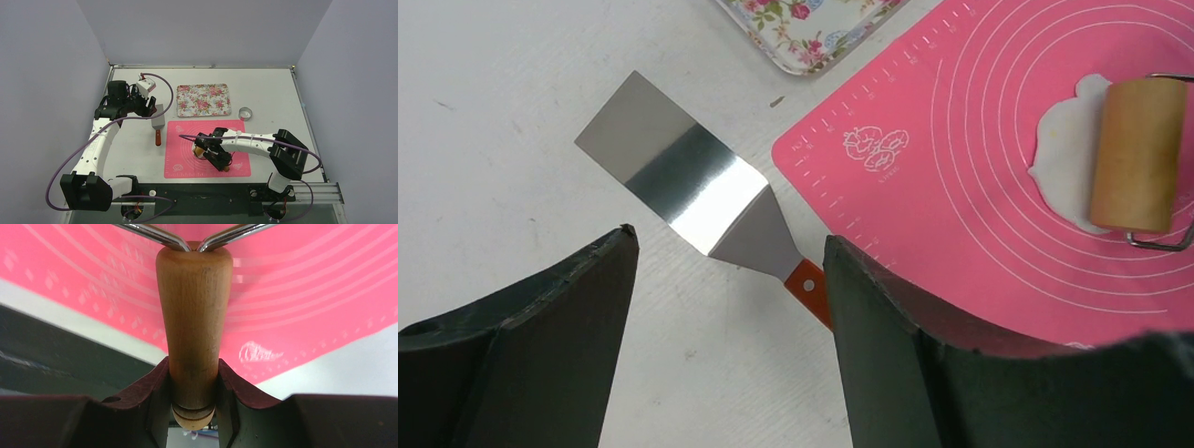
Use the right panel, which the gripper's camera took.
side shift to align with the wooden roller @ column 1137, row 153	right: 255 mm
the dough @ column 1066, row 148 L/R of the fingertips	right
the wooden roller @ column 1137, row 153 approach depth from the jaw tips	130 mm
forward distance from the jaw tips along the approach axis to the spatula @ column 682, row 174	150 mm
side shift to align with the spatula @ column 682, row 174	left: 42 mm
